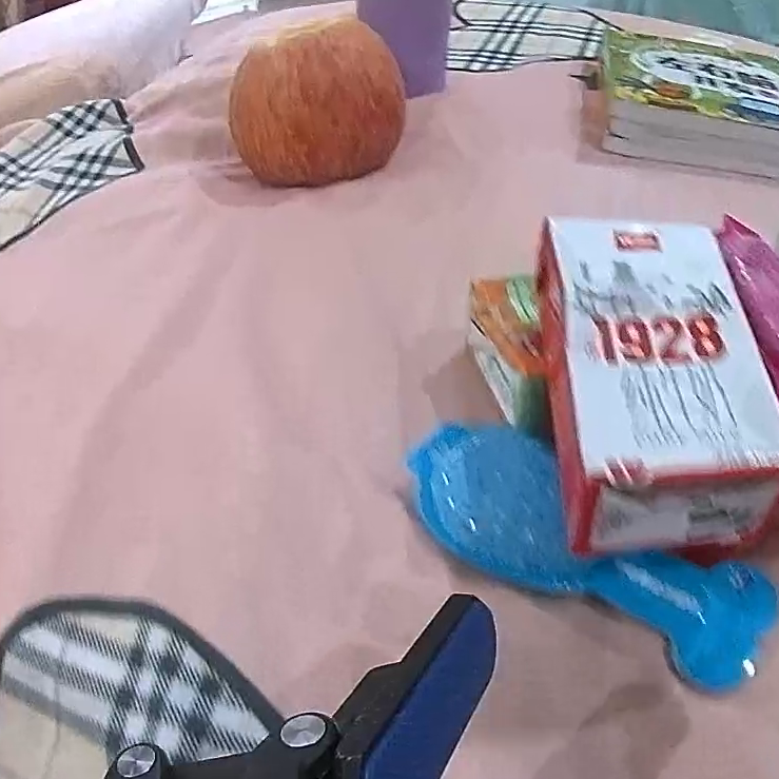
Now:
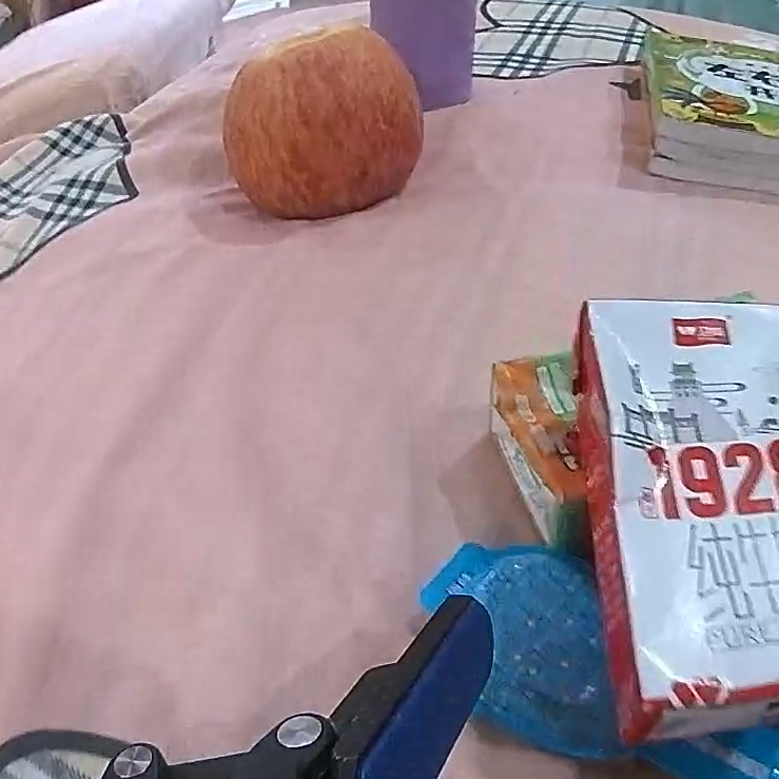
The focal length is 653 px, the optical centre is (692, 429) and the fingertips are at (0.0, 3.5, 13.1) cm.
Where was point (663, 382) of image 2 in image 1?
[607, 274]
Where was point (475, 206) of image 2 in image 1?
[453, 174]
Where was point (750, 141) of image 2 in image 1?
[693, 122]
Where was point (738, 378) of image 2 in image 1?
[665, 274]
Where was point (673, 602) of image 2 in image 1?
[609, 415]
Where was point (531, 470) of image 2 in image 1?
[500, 361]
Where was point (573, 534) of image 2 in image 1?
[535, 413]
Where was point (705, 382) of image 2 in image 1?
[639, 276]
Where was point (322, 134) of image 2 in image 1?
[320, 110]
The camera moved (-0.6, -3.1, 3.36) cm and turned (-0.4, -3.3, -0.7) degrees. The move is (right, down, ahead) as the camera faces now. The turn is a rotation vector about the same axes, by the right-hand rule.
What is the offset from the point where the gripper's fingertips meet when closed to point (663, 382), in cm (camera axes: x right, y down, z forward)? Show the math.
Same point in image 1: (607, 274)
Lens distortion: small
Corrected for the turn = (607, 274) rotated by (0.4, 3.3, 0.7) degrees = (647, 269)
Shift in y = 269 - 382 = -113 px
Pixels from centre = 269 - 429 = -160 px
Depth = (focal length * move down - pixels from centre * move ahead) / shift = (653 * (-3.1) - (-160) * 3.36) / (-113) = (-2024.3 - (-537.6)) / (-113) = -1486.7 / (-113) = 13.2 cm
Right of the camera = (x - centre x) * depth / focal length = (663 - 692) * 13.2 / 653 = -0.6 cm
Down from the camera = (y - centre y) * depth / focal length = (382 - 429) * 13.2 / 653 = -1.0 cm
From the fingertips = (right, down, depth) - fingertips = (-0.6, -1.0, 13.2) - (0.0, 3.5, 13.1) = (-0.6, -4.5, 0.1) cm
Would closing now pinch that exact spot? no
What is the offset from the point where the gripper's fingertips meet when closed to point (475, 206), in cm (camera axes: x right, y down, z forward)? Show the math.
Same point in image 1: (453, 174)
Lens distortion: too large to triangulate
Estimated depth ~ 25.5 cm
Right of the camera ~ -9.2 cm
Down from the camera ~ -9.5 cm
From the fingertips = (right, down, depth) - fingertips = (-9.2, -9.5, 25.5) - (0.0, 3.5, 13.1) = (-9.2, -13.0, 12.4) cm
Would closing now pinch that exact spot? no
